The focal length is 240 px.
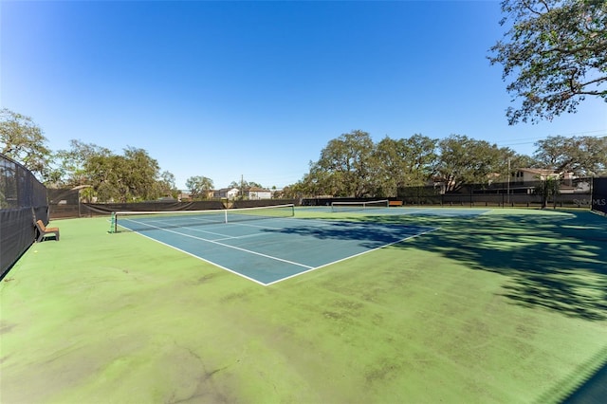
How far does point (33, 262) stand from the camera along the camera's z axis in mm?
6883

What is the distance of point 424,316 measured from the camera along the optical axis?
3533 millimetres

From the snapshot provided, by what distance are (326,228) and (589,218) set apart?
17.7 meters

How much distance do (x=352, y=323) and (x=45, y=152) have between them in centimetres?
4292

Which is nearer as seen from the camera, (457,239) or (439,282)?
(439,282)

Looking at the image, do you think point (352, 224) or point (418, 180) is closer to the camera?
point (352, 224)

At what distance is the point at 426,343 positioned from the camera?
2865 millimetres

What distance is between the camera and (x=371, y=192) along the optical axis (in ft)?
137

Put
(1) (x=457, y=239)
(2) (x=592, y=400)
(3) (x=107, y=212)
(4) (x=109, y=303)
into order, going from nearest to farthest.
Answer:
(2) (x=592, y=400) < (4) (x=109, y=303) < (1) (x=457, y=239) < (3) (x=107, y=212)

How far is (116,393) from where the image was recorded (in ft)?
7.14

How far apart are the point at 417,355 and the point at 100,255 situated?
357 inches

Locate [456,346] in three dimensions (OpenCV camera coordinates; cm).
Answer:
(175, 165, 279)

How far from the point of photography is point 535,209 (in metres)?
25.9

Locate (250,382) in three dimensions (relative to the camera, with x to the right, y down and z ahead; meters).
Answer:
(-0.49, 1.69, 2.29)

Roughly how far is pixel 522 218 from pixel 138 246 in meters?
22.6

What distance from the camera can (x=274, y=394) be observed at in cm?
215

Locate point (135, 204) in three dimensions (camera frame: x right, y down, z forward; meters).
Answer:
(-18.26, 0.26, 26.53)

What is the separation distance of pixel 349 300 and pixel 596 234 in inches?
496

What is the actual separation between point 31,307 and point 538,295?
8.46 m

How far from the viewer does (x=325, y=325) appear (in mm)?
3309

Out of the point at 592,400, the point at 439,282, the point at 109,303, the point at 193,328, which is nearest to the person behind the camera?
the point at 592,400

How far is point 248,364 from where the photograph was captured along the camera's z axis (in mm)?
2541

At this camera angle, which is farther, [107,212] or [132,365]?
[107,212]
